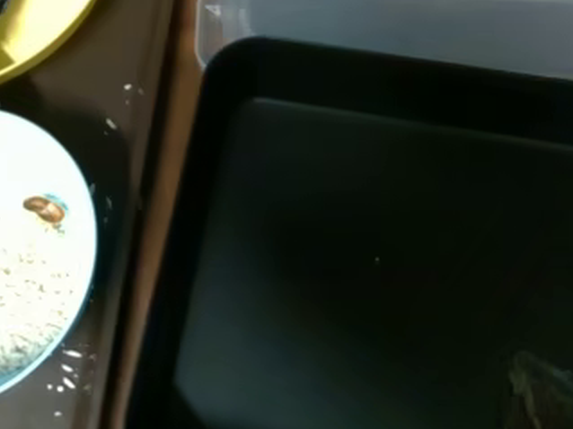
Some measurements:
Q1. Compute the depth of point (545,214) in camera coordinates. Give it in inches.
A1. about 11.0 in

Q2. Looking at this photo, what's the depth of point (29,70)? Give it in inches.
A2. about 11.1 in

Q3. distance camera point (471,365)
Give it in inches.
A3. about 10.2 in

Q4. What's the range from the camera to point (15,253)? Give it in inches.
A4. about 9.7 in

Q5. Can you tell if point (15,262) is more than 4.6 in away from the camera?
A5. yes

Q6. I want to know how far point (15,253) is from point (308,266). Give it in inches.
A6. about 5.2 in

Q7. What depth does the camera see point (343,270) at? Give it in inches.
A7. about 10.5 in

